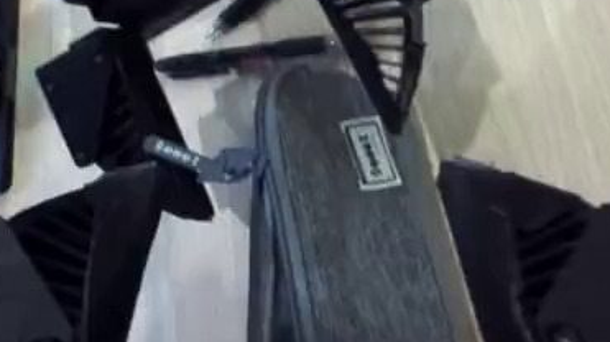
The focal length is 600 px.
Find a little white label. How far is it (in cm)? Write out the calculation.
Position in the image: (362, 130)
Endpoints: (360, 118), (381, 187)
Size in pixels = √((381 - 360)² + (187 - 118)²) = 72 px
Actual size ≈ 3.5 cm
Depth = focal length · actual size / size in pixels = 600 · 3.5 / 72 = 29.2 cm
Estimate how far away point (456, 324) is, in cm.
27.2
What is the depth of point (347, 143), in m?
0.280
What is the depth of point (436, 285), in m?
0.272
